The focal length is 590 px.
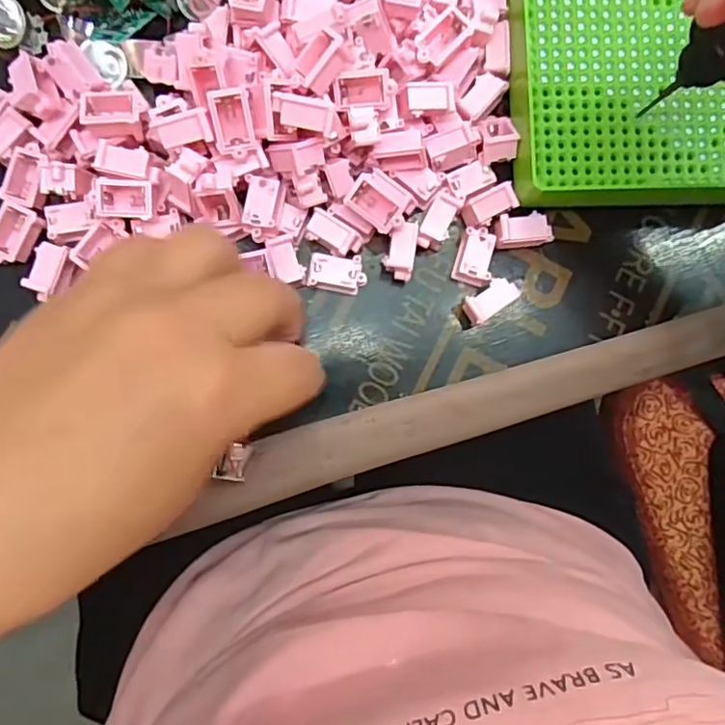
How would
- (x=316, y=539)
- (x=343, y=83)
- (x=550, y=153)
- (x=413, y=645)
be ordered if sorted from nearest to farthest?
(x=413, y=645) → (x=343, y=83) → (x=550, y=153) → (x=316, y=539)

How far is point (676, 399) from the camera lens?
1.978 ft

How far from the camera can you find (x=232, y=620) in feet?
1.10

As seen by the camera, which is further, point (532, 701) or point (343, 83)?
point (343, 83)

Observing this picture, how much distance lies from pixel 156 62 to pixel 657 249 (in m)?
0.28

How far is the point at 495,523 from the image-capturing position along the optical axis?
37.3 centimetres

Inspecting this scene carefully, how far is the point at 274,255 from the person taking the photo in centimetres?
29.8

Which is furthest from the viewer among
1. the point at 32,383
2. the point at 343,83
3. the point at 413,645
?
the point at 343,83

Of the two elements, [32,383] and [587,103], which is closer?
[32,383]

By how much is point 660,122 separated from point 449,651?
0.29m

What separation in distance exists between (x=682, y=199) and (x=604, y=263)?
52 mm

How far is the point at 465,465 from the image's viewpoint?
0.53 metres

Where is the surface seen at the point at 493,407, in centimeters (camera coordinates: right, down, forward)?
(6.8, 2.3, 30.7)

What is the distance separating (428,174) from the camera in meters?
0.31

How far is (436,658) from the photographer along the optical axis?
22.7 centimetres

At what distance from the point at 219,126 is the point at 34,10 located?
0.12 m

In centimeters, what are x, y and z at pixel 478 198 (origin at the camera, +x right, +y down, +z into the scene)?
(6.0, -8.5, 30.4)

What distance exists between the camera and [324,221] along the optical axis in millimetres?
300

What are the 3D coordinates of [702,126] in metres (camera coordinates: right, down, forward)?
(0.183, -0.127, 0.319)

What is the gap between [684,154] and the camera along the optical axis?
1.048ft

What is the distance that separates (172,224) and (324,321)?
0.297 feet

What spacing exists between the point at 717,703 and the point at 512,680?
2.37 inches

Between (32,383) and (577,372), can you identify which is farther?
(577,372)
